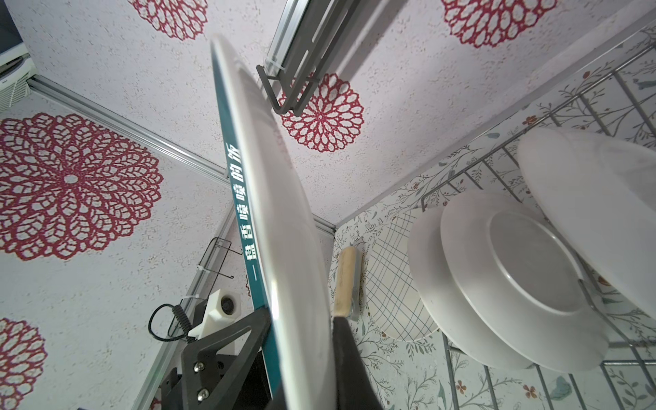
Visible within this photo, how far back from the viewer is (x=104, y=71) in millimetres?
556

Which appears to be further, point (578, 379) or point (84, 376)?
point (84, 376)

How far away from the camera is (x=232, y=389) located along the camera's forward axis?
6.52 inches

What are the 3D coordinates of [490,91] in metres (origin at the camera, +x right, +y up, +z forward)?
(0.324, 0.199, 0.449)

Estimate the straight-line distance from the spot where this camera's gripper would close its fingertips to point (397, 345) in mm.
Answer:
419

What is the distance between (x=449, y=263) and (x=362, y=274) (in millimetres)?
412

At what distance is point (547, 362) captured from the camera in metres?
0.185

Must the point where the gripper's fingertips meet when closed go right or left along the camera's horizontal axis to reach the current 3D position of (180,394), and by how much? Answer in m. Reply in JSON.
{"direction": "left", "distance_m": 0.109}

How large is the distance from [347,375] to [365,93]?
51.1 centimetres

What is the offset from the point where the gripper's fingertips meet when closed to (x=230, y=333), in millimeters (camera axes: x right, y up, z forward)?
(-80, -56, 101)

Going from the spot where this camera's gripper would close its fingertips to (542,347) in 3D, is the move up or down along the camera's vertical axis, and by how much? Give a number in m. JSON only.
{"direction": "down", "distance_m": 0.063}

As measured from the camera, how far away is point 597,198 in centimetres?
15.4

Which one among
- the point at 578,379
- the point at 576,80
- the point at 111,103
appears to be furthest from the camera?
the point at 111,103

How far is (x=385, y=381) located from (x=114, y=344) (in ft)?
1.891

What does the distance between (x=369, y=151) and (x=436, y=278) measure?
1.386 ft

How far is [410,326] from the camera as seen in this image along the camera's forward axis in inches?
16.45

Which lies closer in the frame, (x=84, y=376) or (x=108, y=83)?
(x=84, y=376)

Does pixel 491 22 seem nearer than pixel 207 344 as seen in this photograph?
No

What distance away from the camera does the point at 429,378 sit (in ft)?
1.173

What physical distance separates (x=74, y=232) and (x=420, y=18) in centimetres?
84.2

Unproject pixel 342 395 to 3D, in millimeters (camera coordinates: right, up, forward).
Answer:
(4, -47, 59)

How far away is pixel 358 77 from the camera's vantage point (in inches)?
18.61

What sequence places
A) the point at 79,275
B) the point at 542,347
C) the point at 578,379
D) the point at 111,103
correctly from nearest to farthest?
the point at 542,347 → the point at 578,379 → the point at 79,275 → the point at 111,103

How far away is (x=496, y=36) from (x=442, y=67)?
8.5 centimetres

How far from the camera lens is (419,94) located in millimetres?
478

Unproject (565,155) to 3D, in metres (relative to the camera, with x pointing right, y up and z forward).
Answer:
(0.189, 0.032, 0.179)

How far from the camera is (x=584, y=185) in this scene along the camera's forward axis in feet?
0.525
